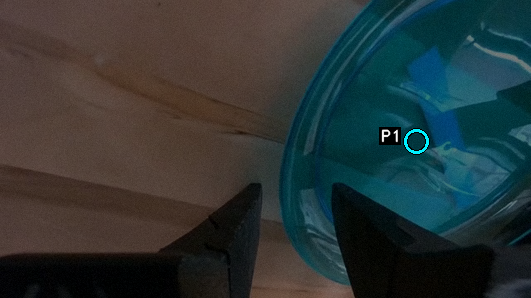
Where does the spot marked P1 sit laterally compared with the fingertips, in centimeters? right: 5.9
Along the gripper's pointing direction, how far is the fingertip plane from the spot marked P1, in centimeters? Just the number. 2.8
